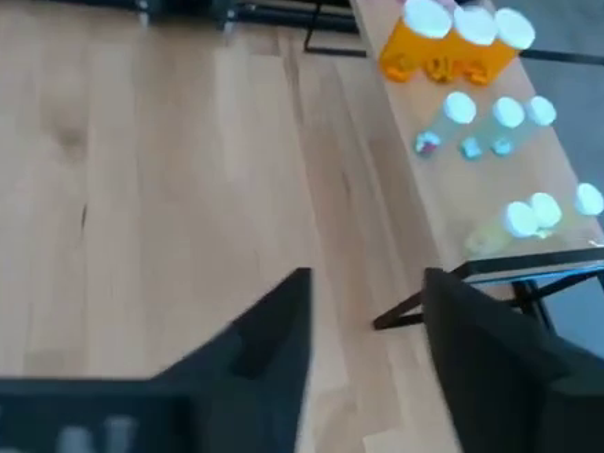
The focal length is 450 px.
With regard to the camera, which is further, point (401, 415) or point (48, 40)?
point (48, 40)

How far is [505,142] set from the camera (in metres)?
0.42

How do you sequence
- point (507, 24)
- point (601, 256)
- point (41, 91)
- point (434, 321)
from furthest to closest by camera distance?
point (41, 91), point (507, 24), point (601, 256), point (434, 321)

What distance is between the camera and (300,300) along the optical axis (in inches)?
3.41

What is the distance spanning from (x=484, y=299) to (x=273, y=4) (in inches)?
25.54

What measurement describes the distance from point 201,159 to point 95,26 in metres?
0.22

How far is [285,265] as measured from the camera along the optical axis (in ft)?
1.58

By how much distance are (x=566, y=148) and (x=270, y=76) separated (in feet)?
6.51

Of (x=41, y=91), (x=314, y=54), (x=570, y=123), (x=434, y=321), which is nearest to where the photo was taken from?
(x=434, y=321)

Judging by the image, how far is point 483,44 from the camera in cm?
40.9

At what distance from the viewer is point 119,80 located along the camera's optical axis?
20.52 inches

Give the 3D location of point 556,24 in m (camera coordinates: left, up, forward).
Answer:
(-1.505, 1.196, 2.516)

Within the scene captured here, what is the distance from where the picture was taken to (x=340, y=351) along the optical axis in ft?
1.51

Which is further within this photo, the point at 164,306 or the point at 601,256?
the point at 164,306

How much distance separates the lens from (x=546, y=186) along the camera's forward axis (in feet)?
1.41

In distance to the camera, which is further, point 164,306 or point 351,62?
point 351,62

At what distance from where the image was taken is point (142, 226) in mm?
456

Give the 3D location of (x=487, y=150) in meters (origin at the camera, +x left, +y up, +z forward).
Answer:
(-0.183, 0.074, 0.426)

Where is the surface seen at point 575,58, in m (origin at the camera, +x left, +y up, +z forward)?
(-1.555, 0.953, 2.415)

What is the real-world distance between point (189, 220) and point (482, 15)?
0.35 meters

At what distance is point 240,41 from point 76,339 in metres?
0.42

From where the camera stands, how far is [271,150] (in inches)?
21.23

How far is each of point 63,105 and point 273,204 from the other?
251mm
